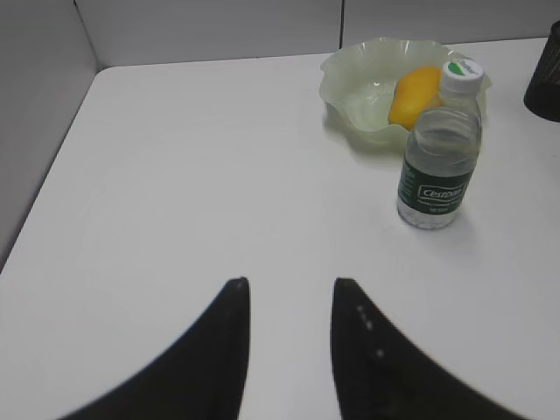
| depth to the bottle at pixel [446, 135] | 361 mm |
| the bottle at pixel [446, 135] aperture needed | 60 mm |
